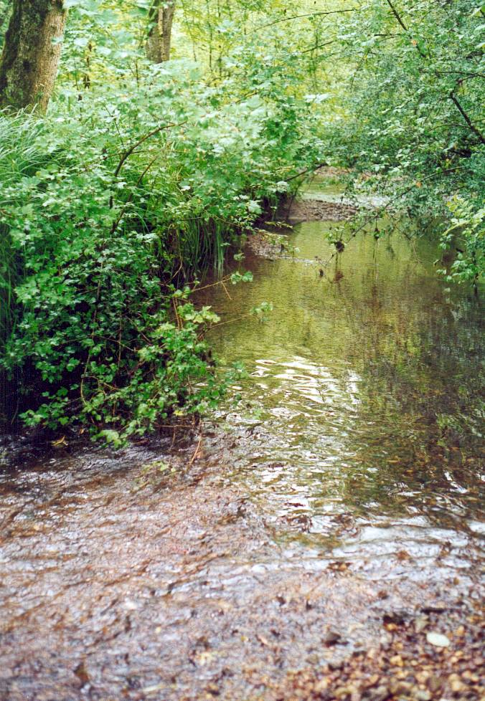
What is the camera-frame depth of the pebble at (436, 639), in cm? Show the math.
Opposite edges: (426, 636), (449, 644)
True span across the view: about 10.5 cm
Span in the image = sqrt((449 - 426)^2 + (644 - 636)^2) = 24 px
Focal length: about 600 px
Depth = focal length * true span / span in the image = 600 * 10.5 / 24 = 262.5 cm
